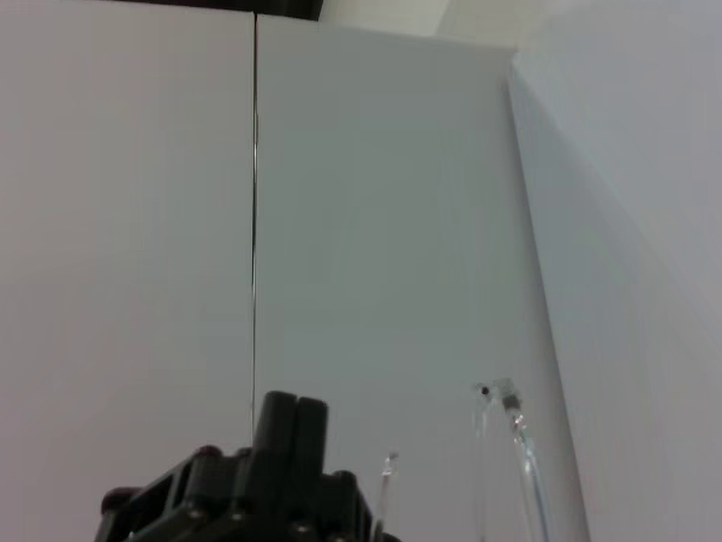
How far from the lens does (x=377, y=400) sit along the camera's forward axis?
2.754ft

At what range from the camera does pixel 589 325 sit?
810mm

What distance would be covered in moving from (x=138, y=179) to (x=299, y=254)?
0.213 meters

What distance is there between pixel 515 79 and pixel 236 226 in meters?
0.432

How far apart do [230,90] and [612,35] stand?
463 mm

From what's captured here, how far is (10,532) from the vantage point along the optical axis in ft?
2.374

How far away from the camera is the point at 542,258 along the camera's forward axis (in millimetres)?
919

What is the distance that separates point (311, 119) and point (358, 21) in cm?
146.1

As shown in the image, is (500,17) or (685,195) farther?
(500,17)

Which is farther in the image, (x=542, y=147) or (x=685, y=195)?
(x=542, y=147)

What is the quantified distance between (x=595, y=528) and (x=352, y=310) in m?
0.359

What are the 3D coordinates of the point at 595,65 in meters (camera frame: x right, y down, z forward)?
(0.254, -0.223, 0.792)

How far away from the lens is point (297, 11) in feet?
11.050

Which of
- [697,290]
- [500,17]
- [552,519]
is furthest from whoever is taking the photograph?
[500,17]

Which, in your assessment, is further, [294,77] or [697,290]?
[294,77]

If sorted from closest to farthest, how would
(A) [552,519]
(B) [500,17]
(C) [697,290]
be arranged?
(C) [697,290], (A) [552,519], (B) [500,17]

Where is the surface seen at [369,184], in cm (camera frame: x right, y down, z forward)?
(1.1, -11.1, 93.3)

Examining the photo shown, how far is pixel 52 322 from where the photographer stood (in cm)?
81.2

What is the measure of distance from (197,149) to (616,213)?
501mm

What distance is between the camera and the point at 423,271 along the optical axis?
90.9 centimetres

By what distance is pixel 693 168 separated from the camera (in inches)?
25.00

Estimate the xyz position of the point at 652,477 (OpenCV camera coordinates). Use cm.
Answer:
(27.6, 19.5, 69.2)

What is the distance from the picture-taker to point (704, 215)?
0.621 meters
